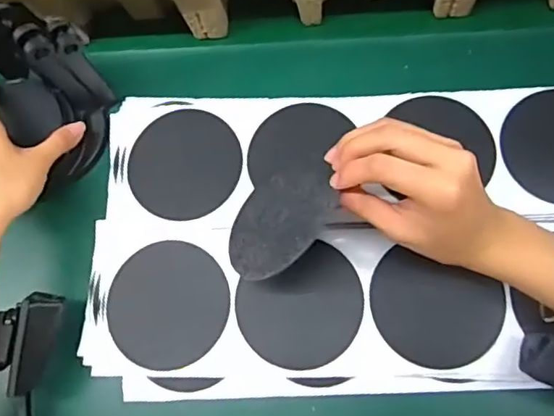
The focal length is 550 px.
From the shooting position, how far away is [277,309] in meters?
0.42

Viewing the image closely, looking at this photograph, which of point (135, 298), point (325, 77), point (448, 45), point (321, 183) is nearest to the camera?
point (321, 183)

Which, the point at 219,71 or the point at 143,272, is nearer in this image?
the point at 143,272

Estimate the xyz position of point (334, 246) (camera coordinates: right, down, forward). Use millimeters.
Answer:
(44, 29, 426)

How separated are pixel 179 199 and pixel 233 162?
0.05 metres

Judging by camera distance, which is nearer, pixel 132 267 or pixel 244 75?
pixel 132 267

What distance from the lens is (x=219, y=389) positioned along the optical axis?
1.397 ft

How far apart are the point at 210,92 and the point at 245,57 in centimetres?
5.0

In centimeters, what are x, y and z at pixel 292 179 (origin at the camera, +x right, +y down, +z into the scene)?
(1.1, -2.0, 38.5)

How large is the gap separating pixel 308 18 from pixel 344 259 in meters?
0.23

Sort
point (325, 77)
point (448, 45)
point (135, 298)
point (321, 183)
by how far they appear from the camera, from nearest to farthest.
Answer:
point (321, 183), point (135, 298), point (448, 45), point (325, 77)

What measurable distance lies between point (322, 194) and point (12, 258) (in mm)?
294

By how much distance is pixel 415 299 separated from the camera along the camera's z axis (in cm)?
41.3

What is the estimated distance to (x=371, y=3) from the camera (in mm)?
522

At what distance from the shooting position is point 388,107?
44.6 centimetres

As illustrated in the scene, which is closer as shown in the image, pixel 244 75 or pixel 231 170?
pixel 231 170

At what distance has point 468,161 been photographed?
31.4cm

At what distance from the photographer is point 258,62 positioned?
0.54 m

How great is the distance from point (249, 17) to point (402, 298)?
29.9cm

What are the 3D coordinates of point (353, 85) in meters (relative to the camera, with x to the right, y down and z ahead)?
(0.074, -0.120, 0.532)

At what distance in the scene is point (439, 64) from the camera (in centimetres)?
49.3

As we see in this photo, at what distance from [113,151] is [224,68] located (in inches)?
5.60

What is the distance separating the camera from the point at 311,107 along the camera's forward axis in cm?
46.4
